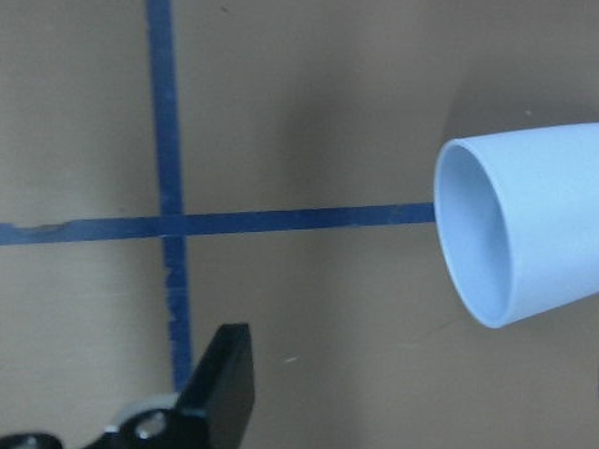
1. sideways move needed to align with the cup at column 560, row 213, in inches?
2.1 in right
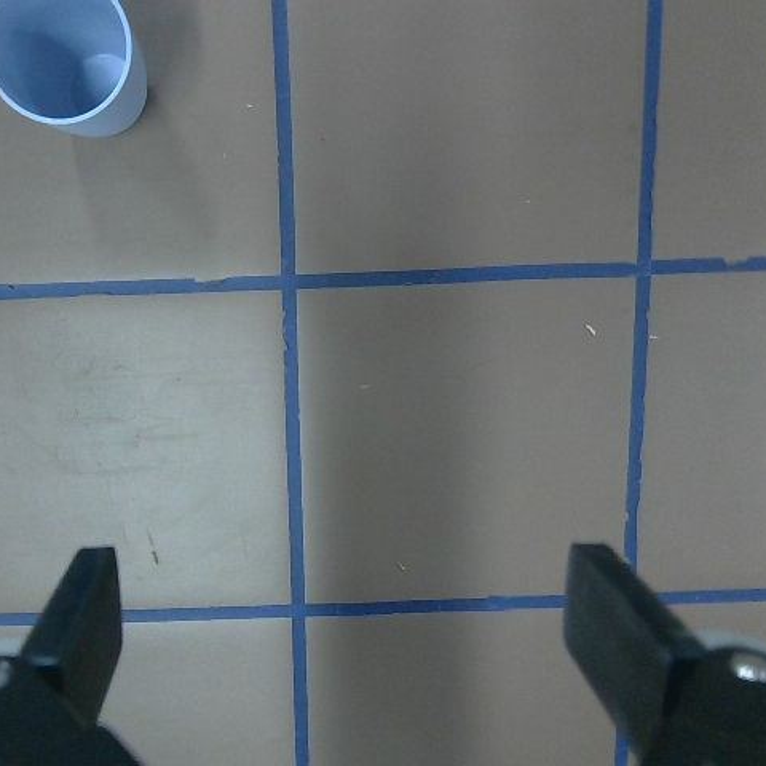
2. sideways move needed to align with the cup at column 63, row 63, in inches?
6.4 in left
